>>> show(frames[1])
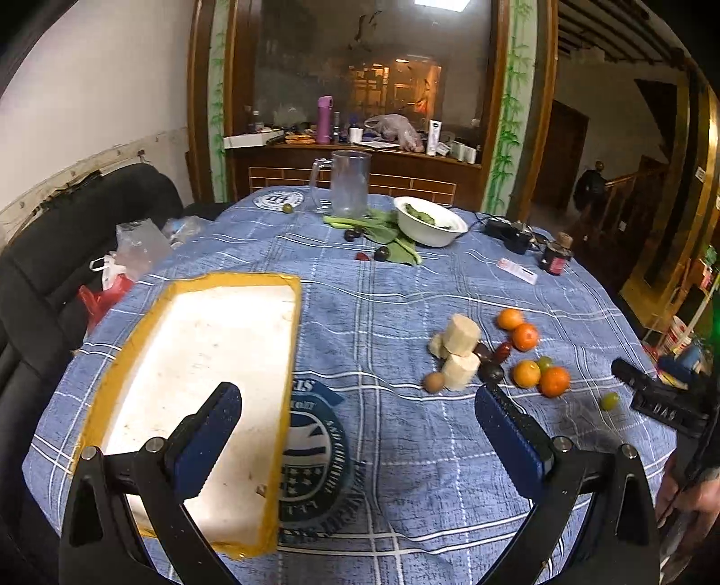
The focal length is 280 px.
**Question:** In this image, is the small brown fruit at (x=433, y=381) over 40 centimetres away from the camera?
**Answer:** No.

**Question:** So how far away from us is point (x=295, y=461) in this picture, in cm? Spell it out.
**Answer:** Twenty centimetres.

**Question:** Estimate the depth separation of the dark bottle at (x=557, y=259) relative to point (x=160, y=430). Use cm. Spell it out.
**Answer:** Twenty-eight centimetres.

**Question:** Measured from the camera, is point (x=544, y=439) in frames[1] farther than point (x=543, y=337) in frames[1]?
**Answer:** No.

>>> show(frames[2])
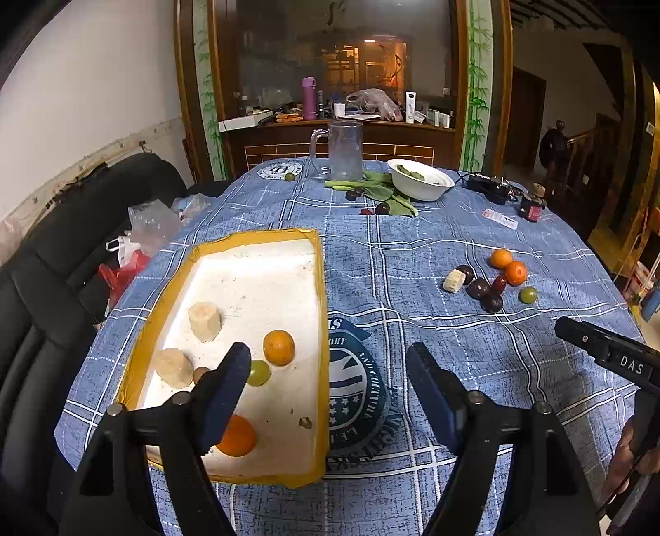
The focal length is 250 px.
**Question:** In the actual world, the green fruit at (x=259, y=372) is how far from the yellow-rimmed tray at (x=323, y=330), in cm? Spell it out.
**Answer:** Seven centimetres.

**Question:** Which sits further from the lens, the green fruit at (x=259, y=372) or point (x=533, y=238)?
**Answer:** Point (x=533, y=238).

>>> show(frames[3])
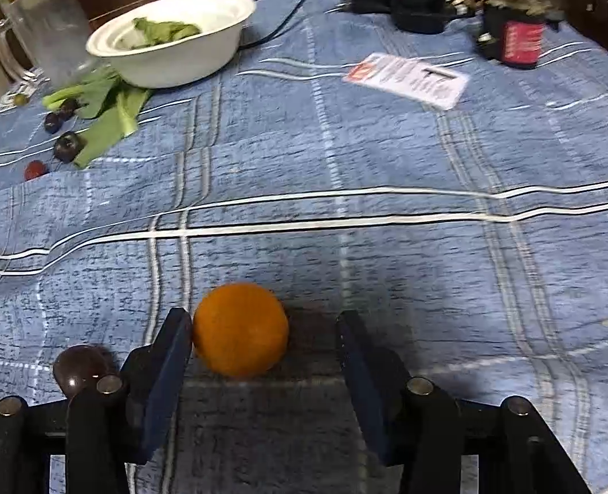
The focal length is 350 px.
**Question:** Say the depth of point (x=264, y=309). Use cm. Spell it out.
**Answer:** Twelve centimetres.

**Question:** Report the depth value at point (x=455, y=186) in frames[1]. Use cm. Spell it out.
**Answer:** One hundred twelve centimetres.

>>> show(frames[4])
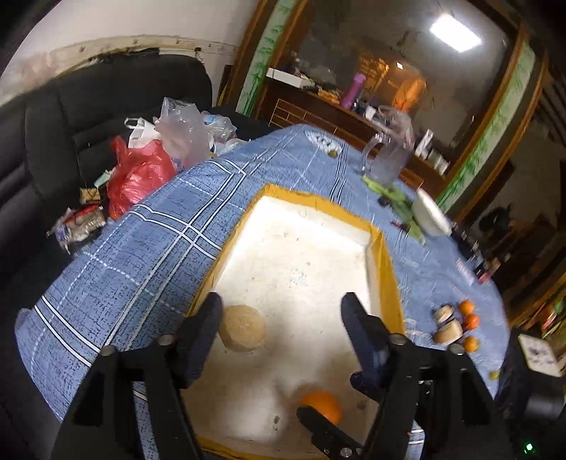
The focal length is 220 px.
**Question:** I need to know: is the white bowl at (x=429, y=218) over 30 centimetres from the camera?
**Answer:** Yes.

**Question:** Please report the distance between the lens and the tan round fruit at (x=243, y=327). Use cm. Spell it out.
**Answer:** Fifteen centimetres.

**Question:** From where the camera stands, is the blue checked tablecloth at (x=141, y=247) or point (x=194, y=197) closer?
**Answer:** The blue checked tablecloth at (x=141, y=247).

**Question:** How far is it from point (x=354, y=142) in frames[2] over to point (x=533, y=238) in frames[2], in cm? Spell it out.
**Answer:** Forty-four centimetres.

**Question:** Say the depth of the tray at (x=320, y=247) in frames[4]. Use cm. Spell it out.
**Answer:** Twenty-nine centimetres.

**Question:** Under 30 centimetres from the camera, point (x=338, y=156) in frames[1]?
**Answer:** No.

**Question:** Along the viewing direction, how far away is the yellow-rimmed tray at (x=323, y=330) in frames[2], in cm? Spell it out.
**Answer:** Twenty-one centimetres.

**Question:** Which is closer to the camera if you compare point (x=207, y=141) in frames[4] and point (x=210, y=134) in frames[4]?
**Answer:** Point (x=207, y=141) in frames[4].

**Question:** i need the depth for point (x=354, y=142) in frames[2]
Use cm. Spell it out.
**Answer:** Fifty centimetres.

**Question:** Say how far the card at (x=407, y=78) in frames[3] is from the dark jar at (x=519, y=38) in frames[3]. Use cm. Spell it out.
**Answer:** Eleven centimetres.

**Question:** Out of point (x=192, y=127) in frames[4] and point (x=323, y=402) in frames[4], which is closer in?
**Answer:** Point (x=323, y=402) in frames[4].

